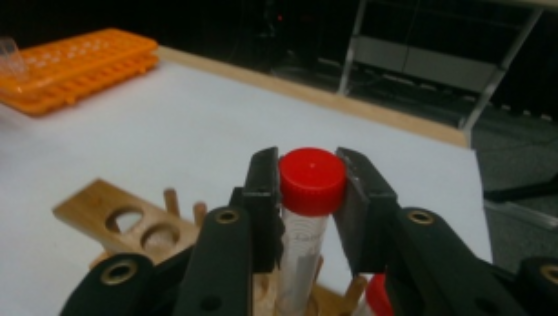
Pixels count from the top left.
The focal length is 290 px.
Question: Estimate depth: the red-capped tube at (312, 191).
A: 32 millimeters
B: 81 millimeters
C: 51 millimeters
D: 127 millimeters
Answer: B

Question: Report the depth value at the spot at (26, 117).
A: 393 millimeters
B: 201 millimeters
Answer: A

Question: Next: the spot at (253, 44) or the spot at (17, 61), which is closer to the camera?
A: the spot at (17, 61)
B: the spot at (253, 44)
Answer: A

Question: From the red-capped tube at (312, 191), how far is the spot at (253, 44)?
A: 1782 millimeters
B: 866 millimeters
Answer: A

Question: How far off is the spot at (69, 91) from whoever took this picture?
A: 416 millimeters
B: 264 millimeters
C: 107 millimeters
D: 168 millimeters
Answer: A

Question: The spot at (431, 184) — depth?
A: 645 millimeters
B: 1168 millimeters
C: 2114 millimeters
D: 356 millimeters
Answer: D

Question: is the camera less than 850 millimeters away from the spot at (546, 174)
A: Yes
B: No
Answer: B

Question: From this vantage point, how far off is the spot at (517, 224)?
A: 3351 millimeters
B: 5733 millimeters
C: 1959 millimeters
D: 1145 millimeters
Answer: D

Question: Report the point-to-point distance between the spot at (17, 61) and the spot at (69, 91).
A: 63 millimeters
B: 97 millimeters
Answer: A

